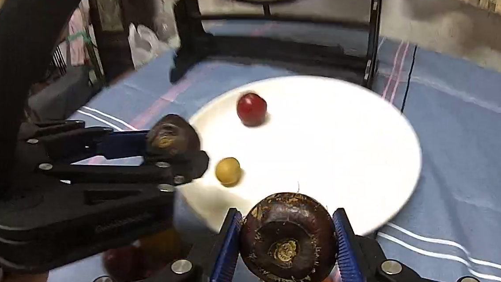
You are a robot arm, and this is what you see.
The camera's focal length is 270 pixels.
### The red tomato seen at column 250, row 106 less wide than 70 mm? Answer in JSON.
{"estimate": true}

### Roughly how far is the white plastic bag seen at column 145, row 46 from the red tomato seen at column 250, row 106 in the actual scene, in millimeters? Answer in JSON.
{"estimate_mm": 1062}

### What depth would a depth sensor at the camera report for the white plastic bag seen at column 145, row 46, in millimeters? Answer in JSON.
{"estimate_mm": 1081}

